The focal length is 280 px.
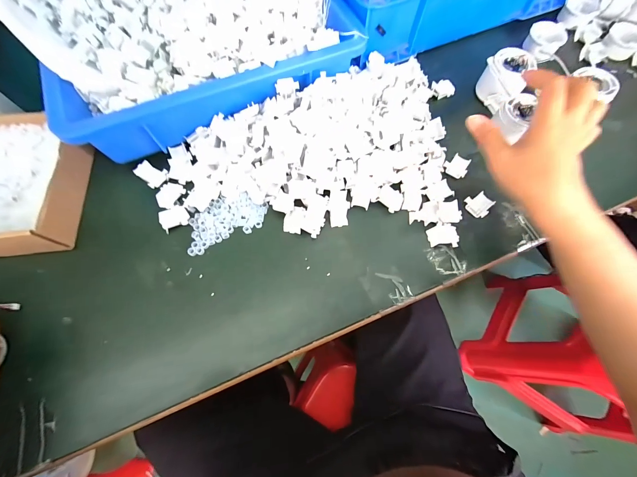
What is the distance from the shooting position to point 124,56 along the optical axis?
1.207ft

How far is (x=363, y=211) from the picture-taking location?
344 millimetres

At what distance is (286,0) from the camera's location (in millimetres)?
382

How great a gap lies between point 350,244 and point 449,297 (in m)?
0.93

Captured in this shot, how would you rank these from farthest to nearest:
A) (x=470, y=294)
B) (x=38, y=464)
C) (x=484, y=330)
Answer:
(x=470, y=294)
(x=484, y=330)
(x=38, y=464)

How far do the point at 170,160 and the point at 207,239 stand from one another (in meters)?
0.13

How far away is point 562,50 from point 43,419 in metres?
0.87

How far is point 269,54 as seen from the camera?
34.5cm

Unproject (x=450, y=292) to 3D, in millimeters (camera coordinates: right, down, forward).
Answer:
(529, 216, 1110)

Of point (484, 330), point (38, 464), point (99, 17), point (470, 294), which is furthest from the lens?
point (470, 294)

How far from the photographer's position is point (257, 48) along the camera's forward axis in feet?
1.15

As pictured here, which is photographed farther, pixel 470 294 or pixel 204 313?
pixel 470 294

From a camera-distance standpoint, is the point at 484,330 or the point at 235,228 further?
the point at 484,330

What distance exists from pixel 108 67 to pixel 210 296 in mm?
335

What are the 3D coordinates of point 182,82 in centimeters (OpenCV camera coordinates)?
(-16.2, -18.6, 33.1)

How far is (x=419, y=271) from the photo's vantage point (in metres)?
0.33

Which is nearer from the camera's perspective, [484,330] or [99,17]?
[99,17]

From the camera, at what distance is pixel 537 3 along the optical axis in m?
0.45

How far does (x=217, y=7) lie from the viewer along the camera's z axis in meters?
0.36

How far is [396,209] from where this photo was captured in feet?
1.14

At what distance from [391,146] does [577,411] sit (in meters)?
1.07

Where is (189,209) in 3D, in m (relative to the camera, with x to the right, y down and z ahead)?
(-0.162, -0.037, 0.350)

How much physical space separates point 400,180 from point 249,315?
0.804 feet
